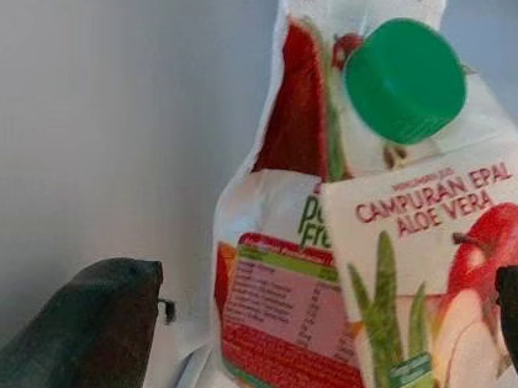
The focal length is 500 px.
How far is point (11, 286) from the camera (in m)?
0.08
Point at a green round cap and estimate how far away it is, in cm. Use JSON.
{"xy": [403, 75], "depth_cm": 10.2}
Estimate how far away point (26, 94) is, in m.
0.09
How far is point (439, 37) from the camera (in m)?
0.11
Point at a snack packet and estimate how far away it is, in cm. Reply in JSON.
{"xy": [370, 211], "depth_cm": 10.1}
